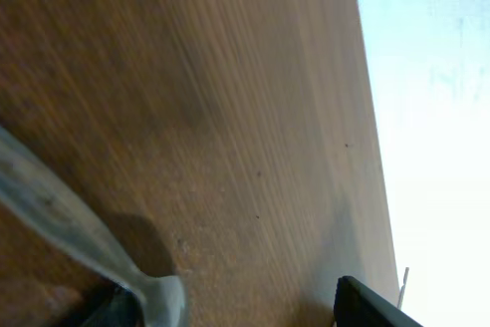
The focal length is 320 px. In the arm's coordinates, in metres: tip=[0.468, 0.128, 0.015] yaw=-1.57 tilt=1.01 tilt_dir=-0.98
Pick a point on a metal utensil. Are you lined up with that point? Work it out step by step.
Metal utensil: pixel (48, 204)
Where the gripper would land, going straight down: (177, 280)
Error right in the image ≈ -0.042 m
Error up in the image ≈ 0.027 m
Image right, in the arm's axes = (cos(yaw), sin(yaw)) = (cos(-1.57), sin(-1.57)) = (0.001, -1.000)
Image up, in the arm's axes = (-sin(yaw), cos(yaw)) = (1.000, 0.001)
Move = error right * image right + error up * image up = -0.042 * (0.001, -1.000) + 0.027 * (1.000, 0.001) = (0.027, 0.042) m
Goal = tip + move = (0.468, 0.128) + (0.027, 0.042) = (0.495, 0.170) m
Distance to move = sqrt(0.027^2 + 0.042^2) = 0.050 m
Lined up (within 0.02 m)? 0.050 >= 0.02, so no
